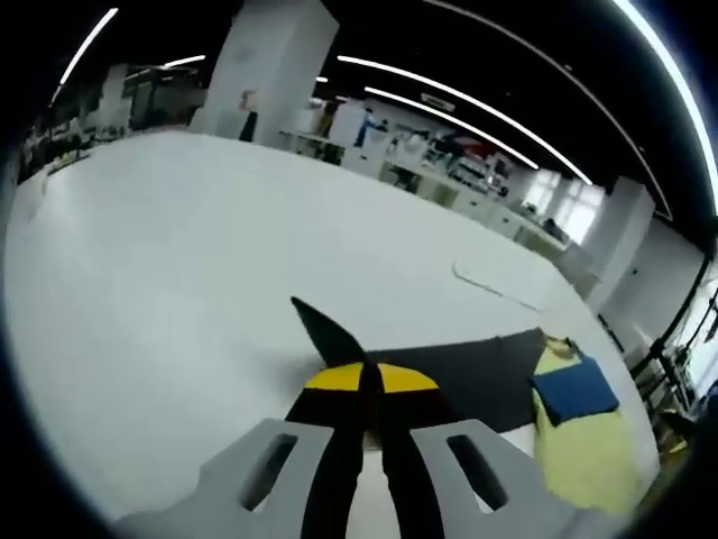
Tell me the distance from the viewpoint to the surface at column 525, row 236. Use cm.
roughly 316 centimeters
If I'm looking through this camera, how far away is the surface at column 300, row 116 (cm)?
roughly 203 centimeters
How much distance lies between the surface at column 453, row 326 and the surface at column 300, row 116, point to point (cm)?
roughly 249 centimeters
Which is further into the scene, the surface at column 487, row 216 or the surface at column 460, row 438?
the surface at column 487, row 216
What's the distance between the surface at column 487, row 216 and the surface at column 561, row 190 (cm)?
roughly 457 centimeters
